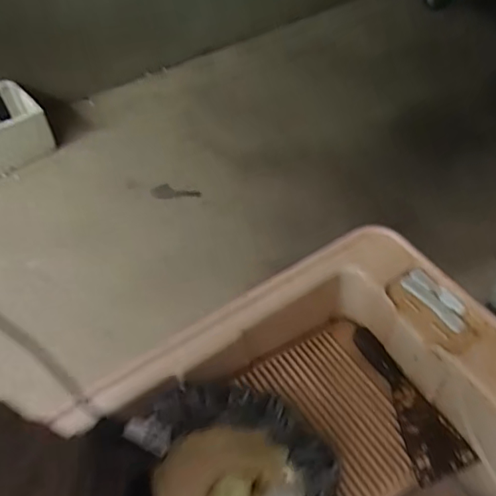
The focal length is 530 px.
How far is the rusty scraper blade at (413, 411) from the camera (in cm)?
68.8
